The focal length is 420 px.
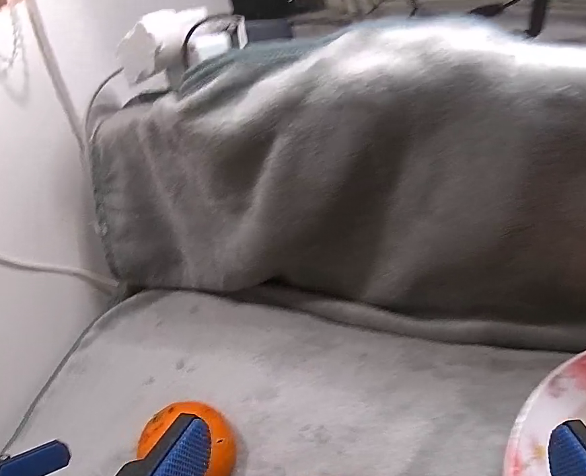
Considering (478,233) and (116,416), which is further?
(116,416)

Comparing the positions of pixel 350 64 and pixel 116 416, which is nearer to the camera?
pixel 350 64

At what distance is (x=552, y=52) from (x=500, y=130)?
55 mm

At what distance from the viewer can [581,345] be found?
0.23 meters

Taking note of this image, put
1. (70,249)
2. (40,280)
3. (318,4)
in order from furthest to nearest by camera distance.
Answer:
(318,4)
(70,249)
(40,280)

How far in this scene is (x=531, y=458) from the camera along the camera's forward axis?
0.16m

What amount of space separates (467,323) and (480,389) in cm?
5.5

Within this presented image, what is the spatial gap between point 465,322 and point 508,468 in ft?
0.42

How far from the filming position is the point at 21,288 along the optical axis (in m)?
0.39

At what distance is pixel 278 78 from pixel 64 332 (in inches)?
14.75

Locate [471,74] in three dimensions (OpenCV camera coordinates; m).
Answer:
(0.085, -0.086, 0.184)

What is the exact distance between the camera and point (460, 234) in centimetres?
22.8

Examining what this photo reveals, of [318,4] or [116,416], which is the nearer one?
[116,416]

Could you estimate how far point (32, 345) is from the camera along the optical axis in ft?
1.29

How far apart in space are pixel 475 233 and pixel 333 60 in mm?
135

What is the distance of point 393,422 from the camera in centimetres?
23.8

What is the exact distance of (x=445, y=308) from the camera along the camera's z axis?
28.0 centimetres

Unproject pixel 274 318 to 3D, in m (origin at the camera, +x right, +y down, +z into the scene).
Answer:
(-0.017, 0.069, 0.358)

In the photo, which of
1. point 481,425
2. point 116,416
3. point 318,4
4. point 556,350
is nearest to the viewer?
point 481,425

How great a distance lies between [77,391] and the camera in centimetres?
36.7

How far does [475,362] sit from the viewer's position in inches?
9.91

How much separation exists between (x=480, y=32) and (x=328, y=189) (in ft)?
0.44

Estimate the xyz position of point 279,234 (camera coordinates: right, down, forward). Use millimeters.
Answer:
(-10, -2, 303)
